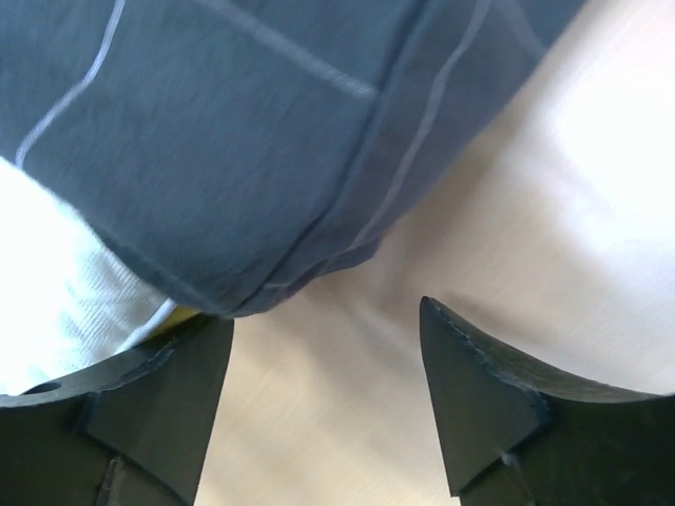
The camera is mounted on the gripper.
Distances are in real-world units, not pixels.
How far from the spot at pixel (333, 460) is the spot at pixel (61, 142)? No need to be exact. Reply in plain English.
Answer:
roughly 18 centimetres
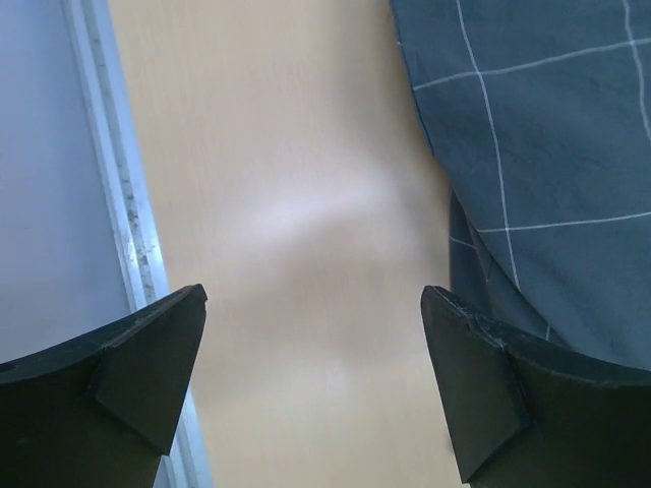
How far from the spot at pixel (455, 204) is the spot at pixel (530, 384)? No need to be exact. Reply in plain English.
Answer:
roughly 24 centimetres
